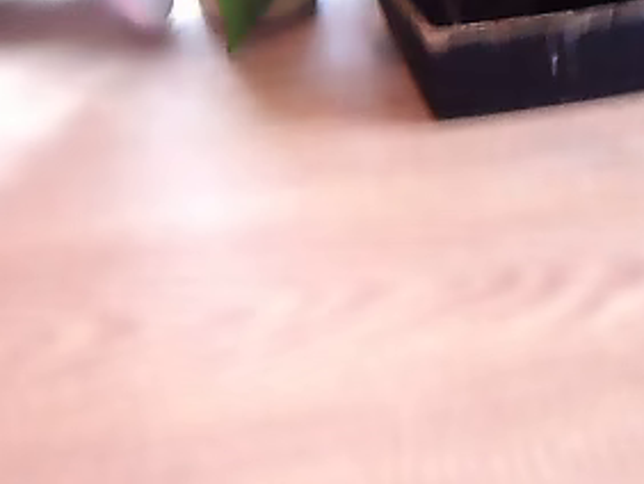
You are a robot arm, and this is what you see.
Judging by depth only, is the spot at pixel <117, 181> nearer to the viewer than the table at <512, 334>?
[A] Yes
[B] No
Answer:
B
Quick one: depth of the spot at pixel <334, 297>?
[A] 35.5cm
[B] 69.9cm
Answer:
A
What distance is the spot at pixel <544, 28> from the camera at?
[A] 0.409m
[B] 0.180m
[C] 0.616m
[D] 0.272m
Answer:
A
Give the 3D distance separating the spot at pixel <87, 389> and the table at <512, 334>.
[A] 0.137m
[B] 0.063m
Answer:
A
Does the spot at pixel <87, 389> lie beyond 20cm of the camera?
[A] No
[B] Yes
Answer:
B
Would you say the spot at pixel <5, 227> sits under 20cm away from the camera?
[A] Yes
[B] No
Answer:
B
